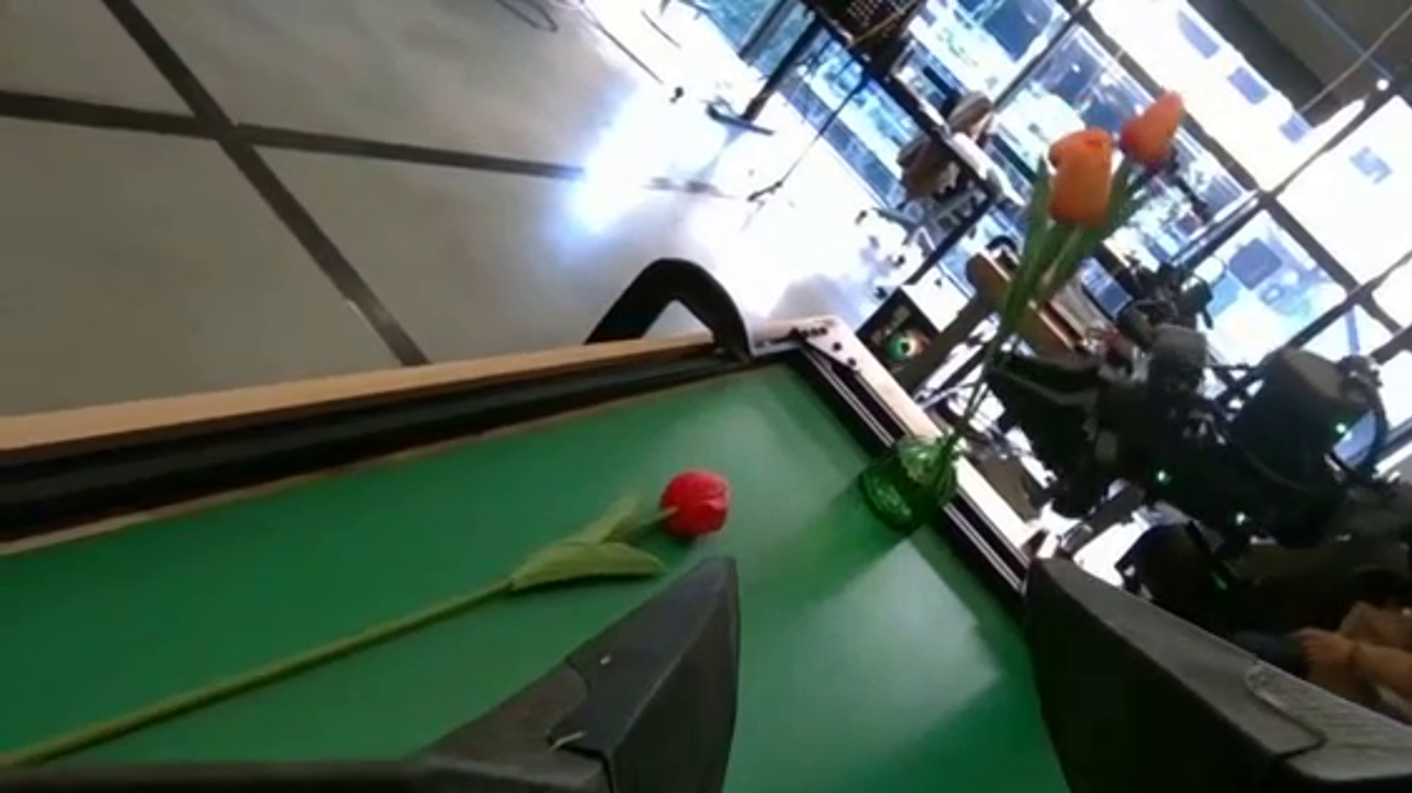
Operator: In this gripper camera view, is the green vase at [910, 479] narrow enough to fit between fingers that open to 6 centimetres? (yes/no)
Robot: no
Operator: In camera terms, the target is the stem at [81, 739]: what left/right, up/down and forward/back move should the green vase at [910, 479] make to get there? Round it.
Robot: 27 centimetres left, then 6 centimetres down, then 40 centimetres back
